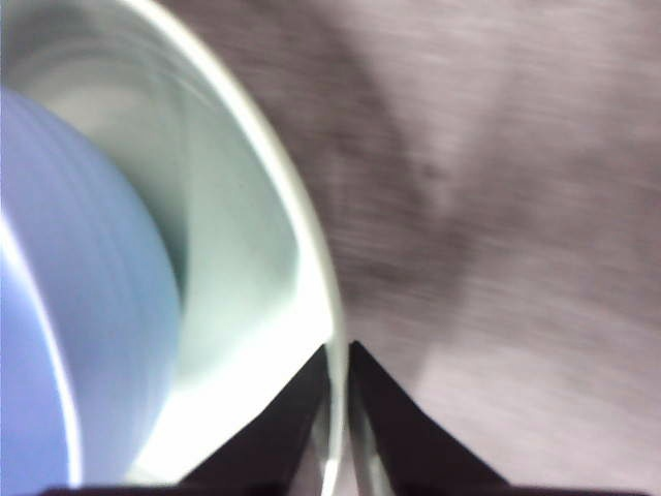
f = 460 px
Depth comparison between the bowl at pixel <73, 310> and the green plate at pixel <257, 289>: which is farther? Format: JSON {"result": "green plate"}
What distance separates the bowl at pixel <73, 310> from the green plate at pixel <257, 289>? Measure in centimetres. Format: JSON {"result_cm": 6.7}
Give me the depth of pixel <461, 91>. Measure in centimetres. Format: JSON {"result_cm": 11.0}
Camera-to-pixel <289, 68> range? Measure in centimetres. Format: JSON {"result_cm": 12.7}
Quick sanity check: pixel <566, 368> more than 8 cm out from the camera? Format: JSON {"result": true}
